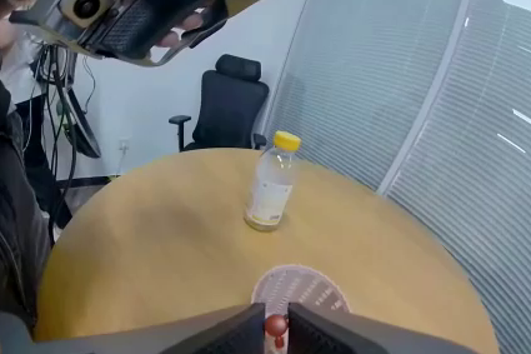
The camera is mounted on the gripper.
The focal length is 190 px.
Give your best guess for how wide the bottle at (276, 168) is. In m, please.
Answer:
The width of the bottle at (276, 168) is 0.06 meters.
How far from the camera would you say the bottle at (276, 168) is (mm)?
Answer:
The z-distance from the camera to the bottle at (276, 168) is 291 millimeters.
